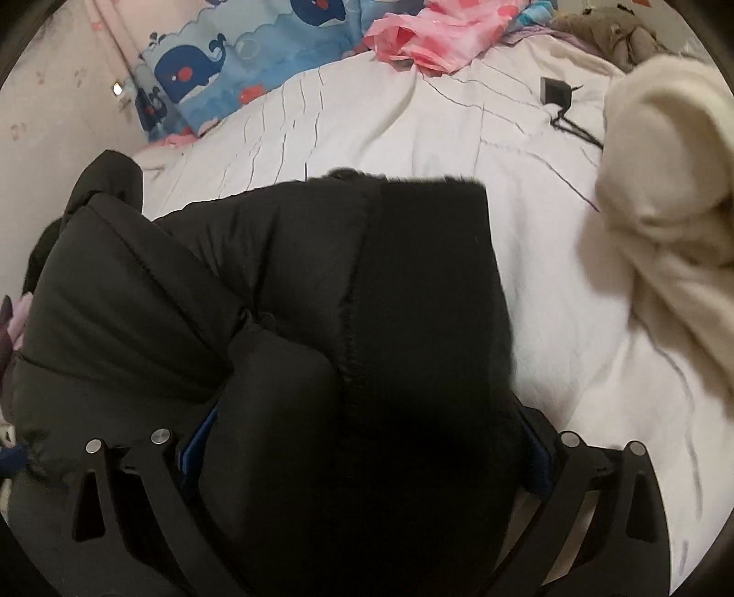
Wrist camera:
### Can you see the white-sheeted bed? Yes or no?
yes

